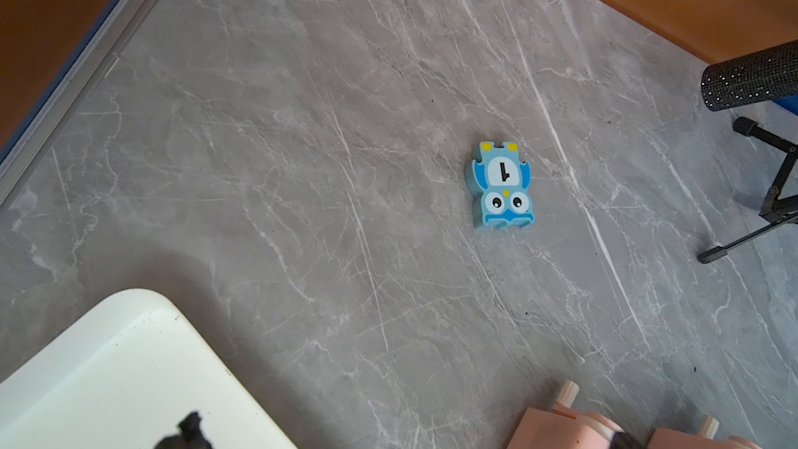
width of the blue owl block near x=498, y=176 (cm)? 5 centimeters wide.
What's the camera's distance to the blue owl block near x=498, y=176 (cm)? Approximately 35 centimeters.
